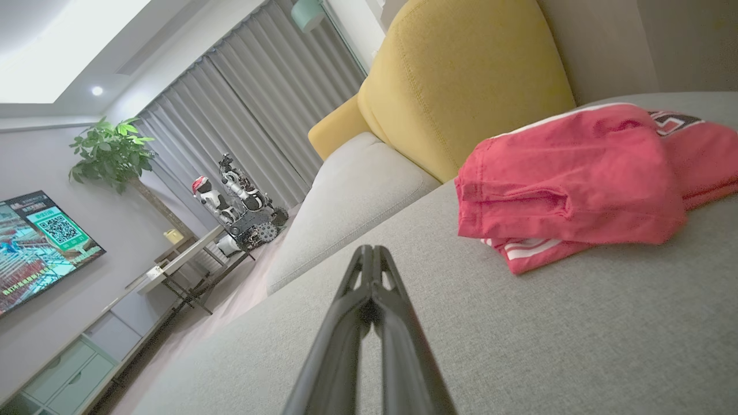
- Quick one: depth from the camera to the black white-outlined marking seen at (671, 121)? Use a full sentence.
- From the lens, the black white-outlined marking seen at (671, 121) is about 0.24 meters away.
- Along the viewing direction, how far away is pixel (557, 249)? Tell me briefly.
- The distance from the camera to pixel (557, 249) is 0.23 meters.
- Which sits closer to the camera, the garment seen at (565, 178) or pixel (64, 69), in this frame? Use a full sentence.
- Of pixel (64, 69) and the garment seen at (565, 178), the one nearer the lens is the garment seen at (565, 178).
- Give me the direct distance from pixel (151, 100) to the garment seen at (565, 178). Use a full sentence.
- The segment joining pixel (151, 100) and the garment seen at (565, 178) has a length of 4.48 meters.
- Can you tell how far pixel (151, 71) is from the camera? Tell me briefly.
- Pixel (151, 71) is at a depth of 3.23 meters.
